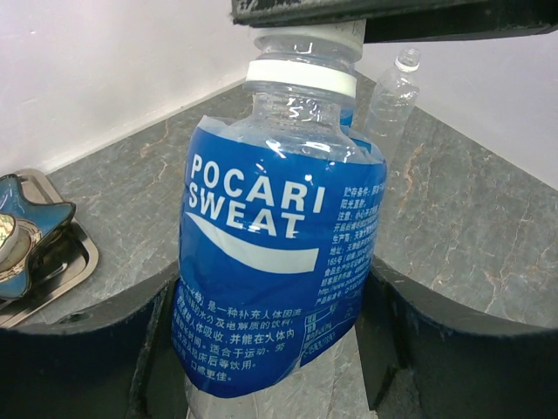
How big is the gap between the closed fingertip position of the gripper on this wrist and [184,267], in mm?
66

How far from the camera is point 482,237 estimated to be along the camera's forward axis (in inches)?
20.60

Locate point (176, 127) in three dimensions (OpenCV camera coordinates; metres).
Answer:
(-0.205, -0.157, 0.649)

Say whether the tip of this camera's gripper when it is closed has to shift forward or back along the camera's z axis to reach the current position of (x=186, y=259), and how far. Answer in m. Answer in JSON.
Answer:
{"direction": "back", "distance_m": 0.064}

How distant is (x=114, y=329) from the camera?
6.6cm

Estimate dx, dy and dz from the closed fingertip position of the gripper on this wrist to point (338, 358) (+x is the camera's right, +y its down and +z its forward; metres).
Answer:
(0.068, 0.161, 0.265)

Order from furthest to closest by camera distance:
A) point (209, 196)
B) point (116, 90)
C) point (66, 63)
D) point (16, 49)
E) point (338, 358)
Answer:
point (116, 90) → point (66, 63) → point (16, 49) → point (338, 358) → point (209, 196)

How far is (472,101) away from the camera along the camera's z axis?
67.2 cm

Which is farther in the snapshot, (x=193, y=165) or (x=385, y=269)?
(x=385, y=269)

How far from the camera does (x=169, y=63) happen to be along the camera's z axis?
0.635 meters

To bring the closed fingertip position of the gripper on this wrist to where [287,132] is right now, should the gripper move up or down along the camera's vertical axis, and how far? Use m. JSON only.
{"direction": "up", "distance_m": 0.037}

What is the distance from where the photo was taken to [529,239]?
52.4 cm

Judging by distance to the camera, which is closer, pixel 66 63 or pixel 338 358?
pixel 338 358

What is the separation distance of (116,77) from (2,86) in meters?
0.160

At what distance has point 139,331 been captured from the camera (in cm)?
7.4

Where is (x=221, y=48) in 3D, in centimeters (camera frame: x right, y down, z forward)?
(-12.7, -32.9, 69.1)

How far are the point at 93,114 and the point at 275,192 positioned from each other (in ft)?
2.105

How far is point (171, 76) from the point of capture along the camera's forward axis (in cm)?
65.2

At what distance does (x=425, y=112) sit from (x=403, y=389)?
715 mm

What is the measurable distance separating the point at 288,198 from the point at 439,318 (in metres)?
0.042

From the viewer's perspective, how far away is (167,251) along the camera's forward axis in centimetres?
49.3

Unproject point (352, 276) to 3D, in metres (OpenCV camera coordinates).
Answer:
(0.018, 0.017, 0.090)

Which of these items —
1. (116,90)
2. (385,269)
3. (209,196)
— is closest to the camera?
(209,196)

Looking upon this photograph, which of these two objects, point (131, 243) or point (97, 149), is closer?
point (131, 243)

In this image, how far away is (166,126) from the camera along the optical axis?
0.651 metres

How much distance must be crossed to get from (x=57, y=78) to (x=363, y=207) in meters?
0.612

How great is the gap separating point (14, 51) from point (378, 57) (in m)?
0.677
